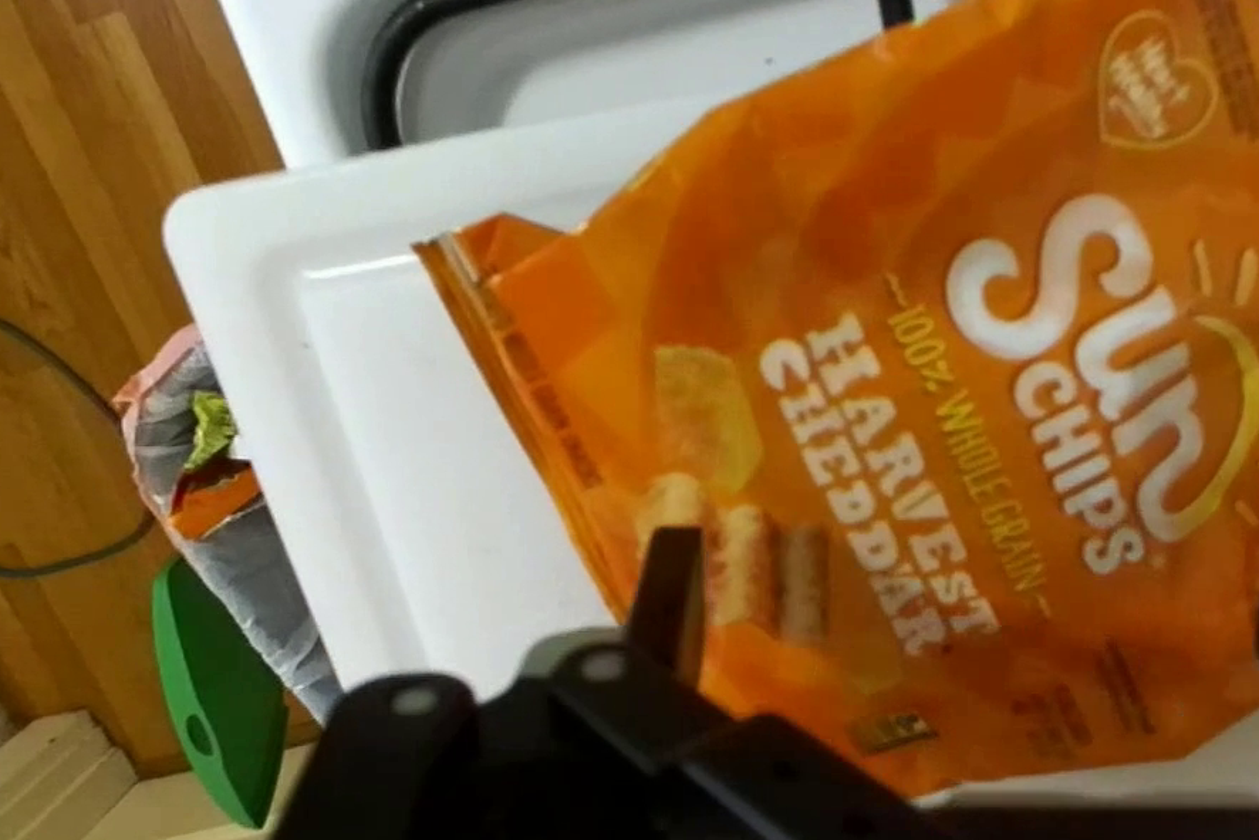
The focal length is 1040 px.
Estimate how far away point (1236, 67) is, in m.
0.164
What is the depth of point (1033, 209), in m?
0.170
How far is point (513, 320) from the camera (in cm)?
17.5
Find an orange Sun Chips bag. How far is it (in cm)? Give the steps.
Position in the image: (941, 338)
Opposite edges: (822, 65), (1142, 758)
Size in pixels = sqrt((1142 - 822)^2 + (758 - 65)^2) = 763 px
Real size ≈ 13.8 cm
Depth = focal length * real size / size in pixels = 1040 * 13.8 / 763 = 18.8 cm
